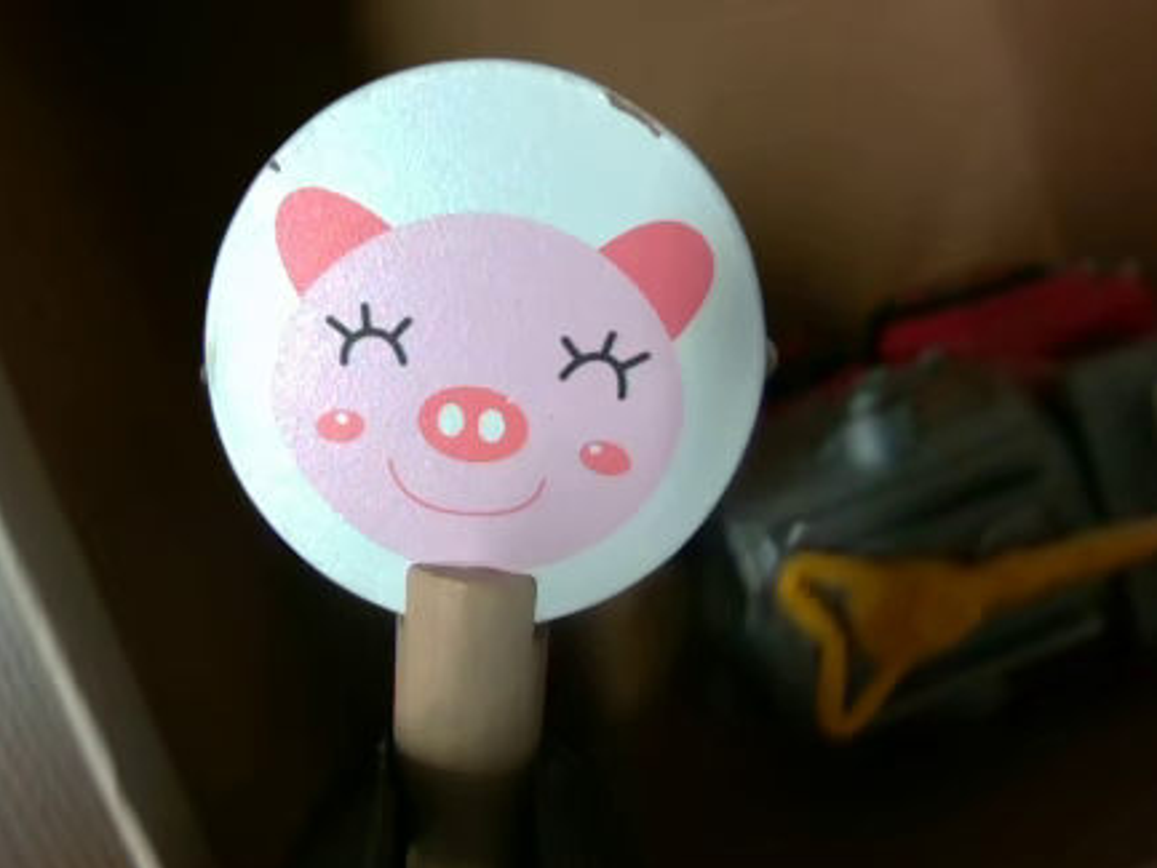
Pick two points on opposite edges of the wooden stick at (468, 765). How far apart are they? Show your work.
Real size ~ 1.2 cm
Opposite edges: (399, 762), (527, 769)
Apparent size = sqrt((527 - 399)**2 + (769 - 762)**2) = 128 px
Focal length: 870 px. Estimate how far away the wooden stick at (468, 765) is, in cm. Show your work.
Depth = focal length * real size / apparent size = 870 * 1.2 / 128 = 8.2 cm
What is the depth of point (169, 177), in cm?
17.1
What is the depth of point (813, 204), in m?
0.18
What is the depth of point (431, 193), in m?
0.08
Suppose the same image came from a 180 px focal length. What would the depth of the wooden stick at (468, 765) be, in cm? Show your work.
Depth = focal length * real size / apparent size = 180 * 1.2 / 128 = 1.7 cm
